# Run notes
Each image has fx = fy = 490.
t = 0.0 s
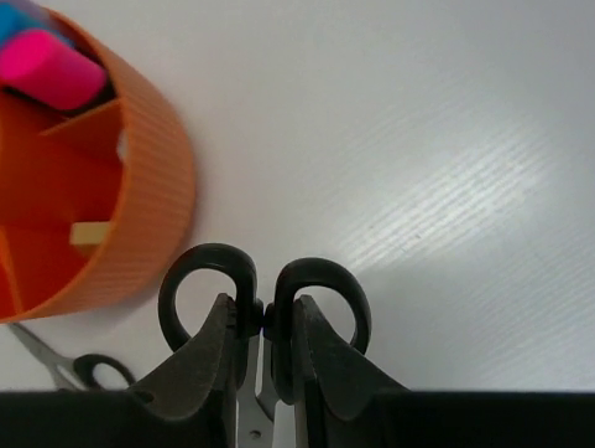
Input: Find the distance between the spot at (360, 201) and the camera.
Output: about 27 centimeters
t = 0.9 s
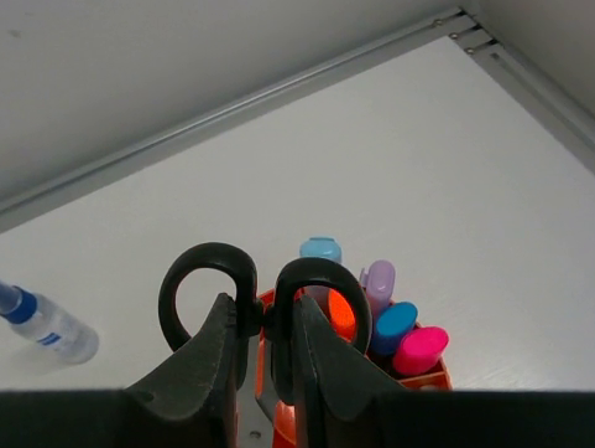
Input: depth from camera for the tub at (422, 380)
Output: about 28 centimeters
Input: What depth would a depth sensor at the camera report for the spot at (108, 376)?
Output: about 39 centimeters
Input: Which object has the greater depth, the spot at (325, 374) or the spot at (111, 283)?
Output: the spot at (111, 283)
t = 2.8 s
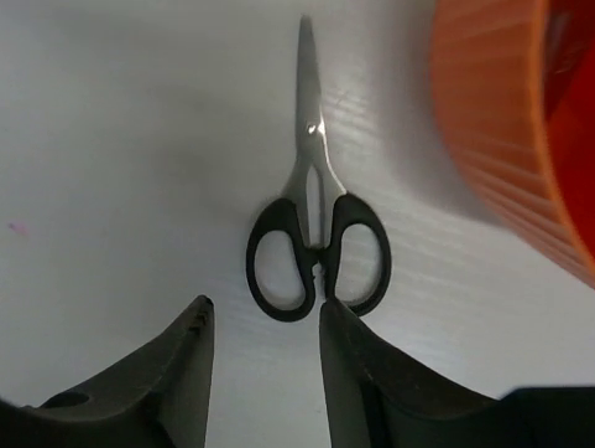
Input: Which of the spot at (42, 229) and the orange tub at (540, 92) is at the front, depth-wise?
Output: the orange tub at (540, 92)
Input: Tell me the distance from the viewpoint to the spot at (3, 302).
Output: about 20 centimeters
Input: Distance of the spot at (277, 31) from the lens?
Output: about 18 centimeters
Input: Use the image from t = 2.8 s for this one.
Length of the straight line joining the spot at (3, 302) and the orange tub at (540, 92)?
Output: about 21 centimeters
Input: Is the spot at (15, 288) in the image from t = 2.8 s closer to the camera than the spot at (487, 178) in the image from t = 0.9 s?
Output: yes
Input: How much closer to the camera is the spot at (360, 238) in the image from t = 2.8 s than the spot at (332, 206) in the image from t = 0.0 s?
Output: 7 centimeters
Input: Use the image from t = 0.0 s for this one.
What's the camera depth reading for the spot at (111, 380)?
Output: about 29 centimeters
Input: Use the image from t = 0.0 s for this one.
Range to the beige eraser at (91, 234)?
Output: about 24 centimeters
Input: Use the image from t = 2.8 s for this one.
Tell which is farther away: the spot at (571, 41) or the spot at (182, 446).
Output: the spot at (571, 41)
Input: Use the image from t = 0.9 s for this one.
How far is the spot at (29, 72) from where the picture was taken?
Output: about 43 centimeters
